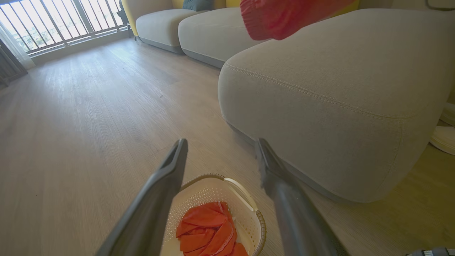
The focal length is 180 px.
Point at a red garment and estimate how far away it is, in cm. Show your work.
Pixel: (206, 228)
Edges: (176, 228), (235, 228)
Size in pixels = 235 - 176 = 59 px
Actual size ≈ 16.0 cm
Distance = focal length * actual size / size in pixels = 180 * 16.0 / 59 = 48.8 cm
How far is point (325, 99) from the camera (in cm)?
36.5
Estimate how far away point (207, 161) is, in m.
0.71
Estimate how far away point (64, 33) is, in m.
2.45
